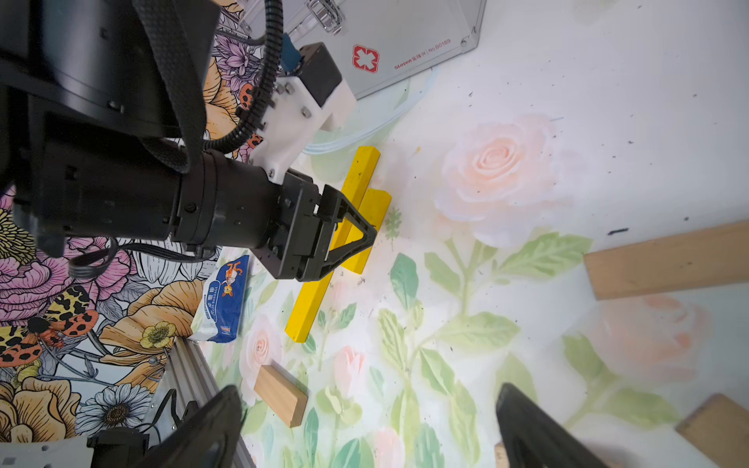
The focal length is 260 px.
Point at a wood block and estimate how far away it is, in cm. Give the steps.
Pixel: (282, 395)
Endpoints: (269, 407), (292, 383)
Span in the image = sqrt((292 - 269)**2 + (407 - 383)**2) = 33 px
Physical span ~ 3.8 cm
Depth = focal length * physical span / span in the image = 260 * 3.8 / 33 = 29.9 cm
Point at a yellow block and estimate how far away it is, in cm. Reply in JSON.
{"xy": [368, 155], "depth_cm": 32.8}
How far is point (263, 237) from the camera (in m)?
0.197
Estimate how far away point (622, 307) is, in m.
0.155
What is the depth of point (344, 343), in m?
0.282
